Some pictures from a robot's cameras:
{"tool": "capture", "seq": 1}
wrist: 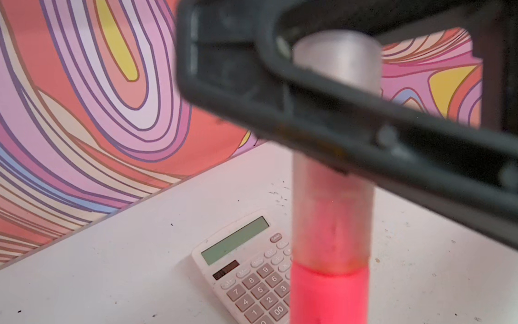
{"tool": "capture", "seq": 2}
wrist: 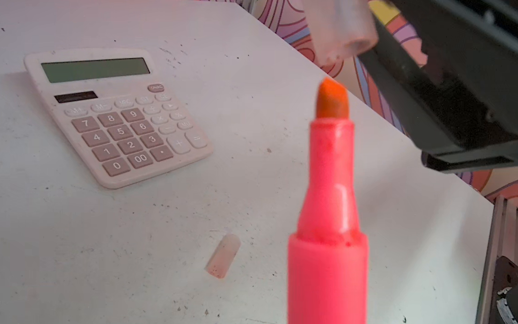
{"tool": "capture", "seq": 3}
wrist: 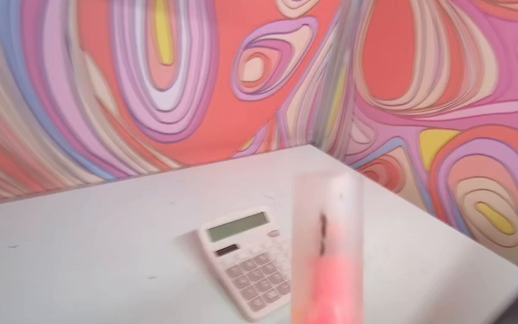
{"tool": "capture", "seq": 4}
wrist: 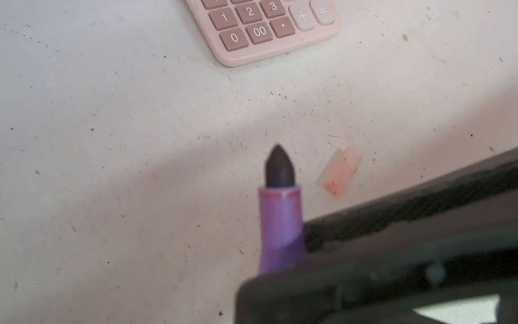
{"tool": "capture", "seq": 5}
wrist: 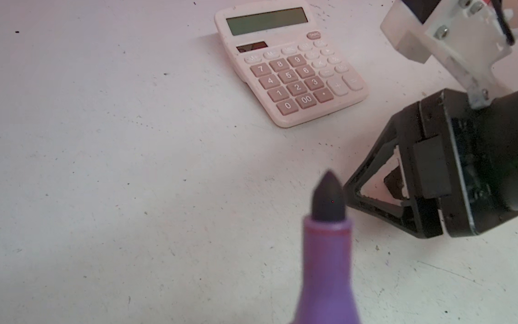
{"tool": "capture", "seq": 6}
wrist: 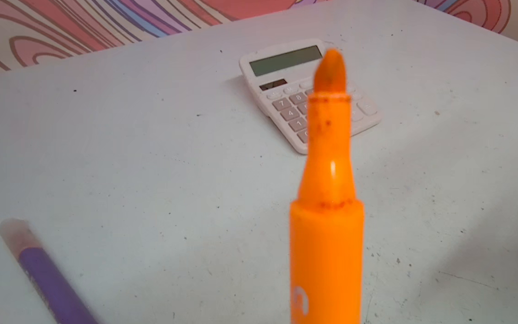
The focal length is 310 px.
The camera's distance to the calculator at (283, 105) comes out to 34.4 centimetres.
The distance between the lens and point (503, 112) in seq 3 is 55.9 centimetres.
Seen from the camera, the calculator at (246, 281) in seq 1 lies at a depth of 37.3 centimetres.
